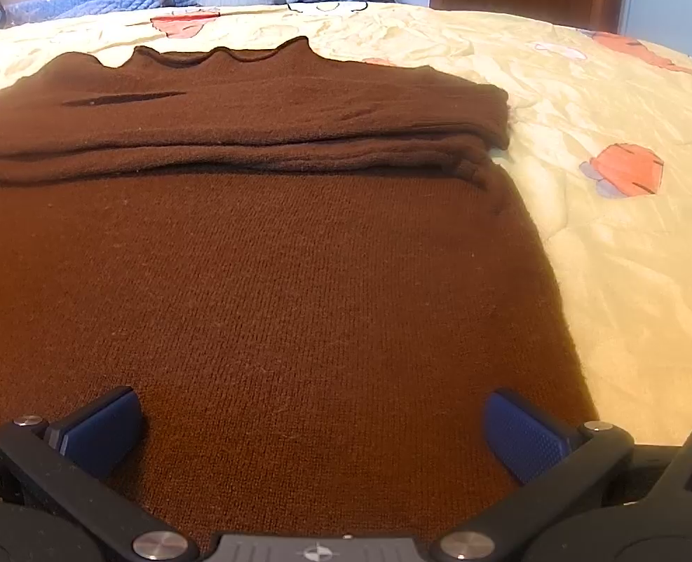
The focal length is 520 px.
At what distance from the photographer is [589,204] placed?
0.246 m

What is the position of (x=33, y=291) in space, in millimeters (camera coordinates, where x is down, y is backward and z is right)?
(5, -177, -121)

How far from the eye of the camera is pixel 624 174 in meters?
0.273

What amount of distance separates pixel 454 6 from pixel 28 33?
6.444ft

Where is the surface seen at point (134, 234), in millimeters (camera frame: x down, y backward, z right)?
(-19, -207, -89)

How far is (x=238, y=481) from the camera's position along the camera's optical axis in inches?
4.92

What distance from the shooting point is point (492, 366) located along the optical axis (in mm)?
158

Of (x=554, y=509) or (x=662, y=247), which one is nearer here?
(x=554, y=509)

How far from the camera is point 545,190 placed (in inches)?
10.00

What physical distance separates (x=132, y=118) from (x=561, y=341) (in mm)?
263

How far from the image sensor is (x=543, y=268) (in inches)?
7.76

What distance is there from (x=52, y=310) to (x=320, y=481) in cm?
11.7

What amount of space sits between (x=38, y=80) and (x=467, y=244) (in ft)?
1.238

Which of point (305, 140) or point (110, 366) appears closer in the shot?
point (110, 366)

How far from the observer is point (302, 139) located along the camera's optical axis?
265 mm

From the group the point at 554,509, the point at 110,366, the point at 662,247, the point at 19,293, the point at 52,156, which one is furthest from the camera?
the point at 52,156

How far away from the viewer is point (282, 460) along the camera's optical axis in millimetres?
130
